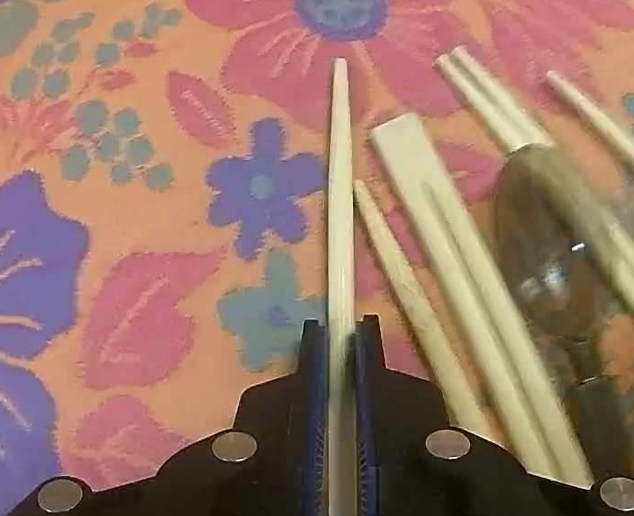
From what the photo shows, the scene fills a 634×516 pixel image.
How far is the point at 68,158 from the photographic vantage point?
15.2 cm

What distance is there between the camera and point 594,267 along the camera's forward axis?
0.134 metres

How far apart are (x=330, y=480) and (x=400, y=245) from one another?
0.201 ft

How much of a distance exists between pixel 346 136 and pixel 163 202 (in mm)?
54

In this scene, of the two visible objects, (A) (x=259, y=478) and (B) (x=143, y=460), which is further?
(B) (x=143, y=460)

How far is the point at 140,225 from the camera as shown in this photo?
145mm

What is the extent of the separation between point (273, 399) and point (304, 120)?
0.288 ft

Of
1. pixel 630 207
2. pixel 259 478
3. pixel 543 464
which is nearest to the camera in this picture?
pixel 259 478

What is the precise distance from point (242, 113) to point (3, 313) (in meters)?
0.089

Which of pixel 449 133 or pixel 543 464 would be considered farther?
pixel 449 133

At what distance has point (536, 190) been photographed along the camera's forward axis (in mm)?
139

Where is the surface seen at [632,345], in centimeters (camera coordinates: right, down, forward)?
(8.4, 2.5, 13.2)

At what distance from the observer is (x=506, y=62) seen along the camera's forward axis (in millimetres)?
162

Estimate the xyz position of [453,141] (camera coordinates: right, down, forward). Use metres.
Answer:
(0.039, -0.033, 0.153)

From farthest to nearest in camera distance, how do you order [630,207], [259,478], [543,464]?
[630,207] > [543,464] > [259,478]

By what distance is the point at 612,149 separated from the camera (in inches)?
5.98

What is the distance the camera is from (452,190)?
14.2 centimetres

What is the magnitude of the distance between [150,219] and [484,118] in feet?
0.322

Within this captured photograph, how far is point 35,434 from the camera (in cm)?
12.6

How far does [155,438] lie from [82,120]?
96mm

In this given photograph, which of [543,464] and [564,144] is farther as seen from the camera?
[564,144]

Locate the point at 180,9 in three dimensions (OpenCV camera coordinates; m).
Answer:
(-0.047, -0.083, 0.172)

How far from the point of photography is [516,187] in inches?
5.50
